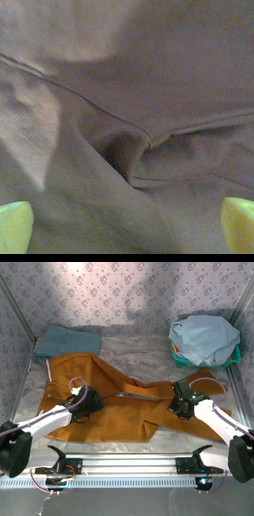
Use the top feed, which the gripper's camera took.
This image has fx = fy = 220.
[request] Find the real distance, not the image one, between the spot at x=27, y=116 and the spot at x=114, y=94. Tell me briefly.
[reply] Close to 1.8 inches.
[request] Judging from the image, how far is the spot at x=8, y=123 from the spot at x=105, y=117? Tell me briefly.
[reply] About 1.8 inches.
[request] Relative to the camera, is the spot at x=105, y=117 farther off than the spot at x=228, y=223?
[reply] yes
[request] What's the distance to the spot at x=159, y=94 from the camera position? Tell me briefly.
[reply] About 5.0 inches.
[request] Of the spot at x=214, y=210 and the spot at x=8, y=123, is the latter farther from the camera?
[reply] no
